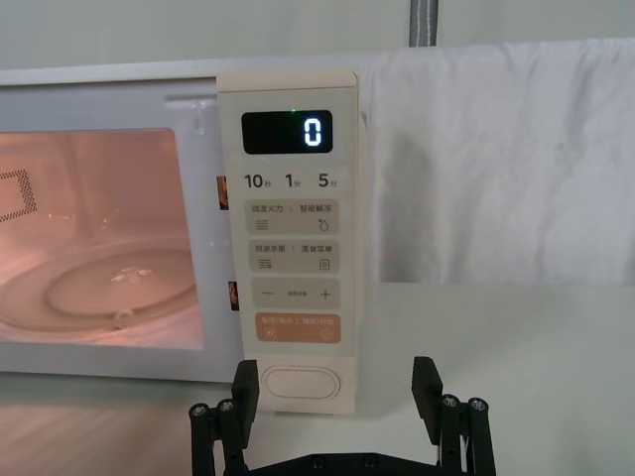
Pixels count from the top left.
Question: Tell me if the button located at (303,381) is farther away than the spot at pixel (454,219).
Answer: no

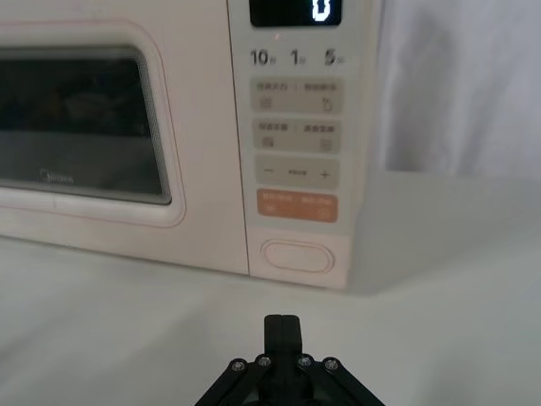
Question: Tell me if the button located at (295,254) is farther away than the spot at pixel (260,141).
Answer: yes

